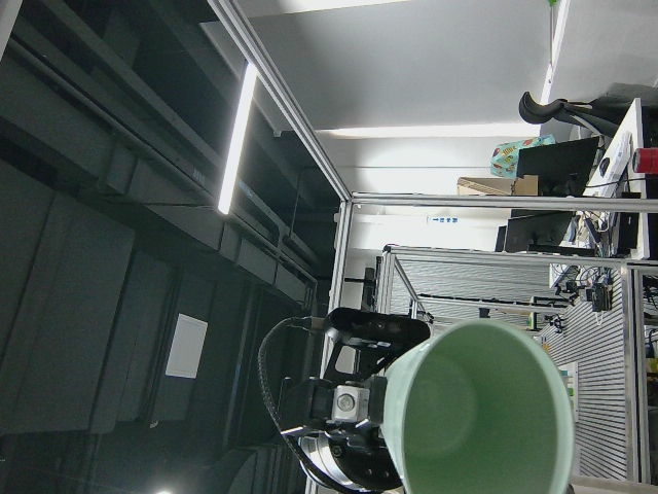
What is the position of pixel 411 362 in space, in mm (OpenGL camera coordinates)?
(37, -52, -211)

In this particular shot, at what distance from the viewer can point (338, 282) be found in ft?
4.895

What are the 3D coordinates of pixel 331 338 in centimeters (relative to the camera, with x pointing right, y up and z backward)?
(0.2, -8.1, -41.3)

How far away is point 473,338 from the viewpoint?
0.230 meters

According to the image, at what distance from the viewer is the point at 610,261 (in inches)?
70.45

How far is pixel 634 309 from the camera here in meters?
1.646

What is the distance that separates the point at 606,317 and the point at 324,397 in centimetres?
201.7

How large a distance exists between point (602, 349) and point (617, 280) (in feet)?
1.152

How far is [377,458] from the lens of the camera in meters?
0.341

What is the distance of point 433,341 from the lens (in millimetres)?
206

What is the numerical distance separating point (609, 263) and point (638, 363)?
1.257 ft

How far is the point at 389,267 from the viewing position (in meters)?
2.091

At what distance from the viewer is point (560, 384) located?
21.0 cm

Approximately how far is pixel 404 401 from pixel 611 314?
1999mm

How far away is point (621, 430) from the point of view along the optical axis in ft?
5.436

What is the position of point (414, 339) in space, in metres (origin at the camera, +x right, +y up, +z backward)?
(0.073, -0.080, -0.403)
